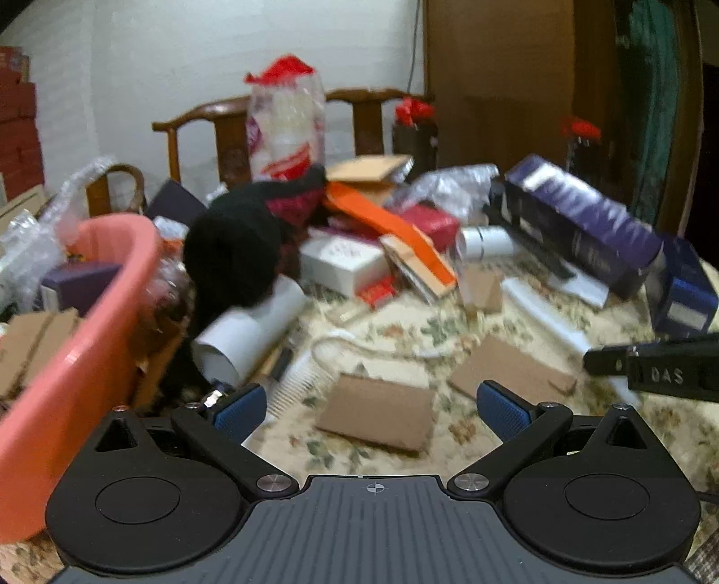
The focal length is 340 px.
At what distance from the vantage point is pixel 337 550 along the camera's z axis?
0.140ft

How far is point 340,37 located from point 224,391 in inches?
54.56

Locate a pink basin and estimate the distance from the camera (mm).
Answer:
(90, 342), 99 mm

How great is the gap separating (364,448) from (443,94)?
1.39 metres

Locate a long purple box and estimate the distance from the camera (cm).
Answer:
(584, 224), 28.2 cm

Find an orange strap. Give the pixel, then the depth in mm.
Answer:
[391,224], 323 mm

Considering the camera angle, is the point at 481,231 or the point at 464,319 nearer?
the point at 464,319

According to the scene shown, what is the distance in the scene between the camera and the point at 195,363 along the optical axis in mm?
204

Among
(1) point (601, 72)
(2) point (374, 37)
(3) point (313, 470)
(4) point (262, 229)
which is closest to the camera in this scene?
(3) point (313, 470)

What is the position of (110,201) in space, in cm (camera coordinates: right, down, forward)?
(-109.2, -42.9, 102.5)

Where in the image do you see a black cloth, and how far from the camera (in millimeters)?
[234,255], 214 millimeters

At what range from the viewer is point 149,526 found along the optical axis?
0.128 feet

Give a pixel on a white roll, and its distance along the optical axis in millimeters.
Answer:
(252, 328), 218 millimeters

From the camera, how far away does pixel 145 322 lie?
208 mm

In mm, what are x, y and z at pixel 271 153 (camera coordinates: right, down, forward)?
(-140, -206, 413)

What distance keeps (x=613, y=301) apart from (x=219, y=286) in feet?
1.20

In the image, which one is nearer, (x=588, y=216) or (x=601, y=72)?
(x=588, y=216)

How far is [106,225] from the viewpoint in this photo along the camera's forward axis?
0.23 m

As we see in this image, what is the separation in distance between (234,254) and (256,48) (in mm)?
1233

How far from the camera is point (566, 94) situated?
584 mm

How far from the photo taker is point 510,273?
337 millimetres

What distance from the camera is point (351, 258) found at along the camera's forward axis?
307 millimetres

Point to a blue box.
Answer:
(682,292)
